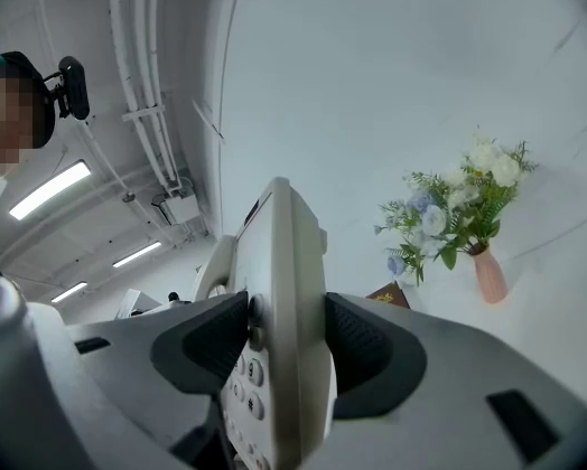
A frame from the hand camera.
telephone position in the image - x=280, y=326
true distance the surface at x=192, y=273 to the surface at x=430, y=263 - 18.9 ft
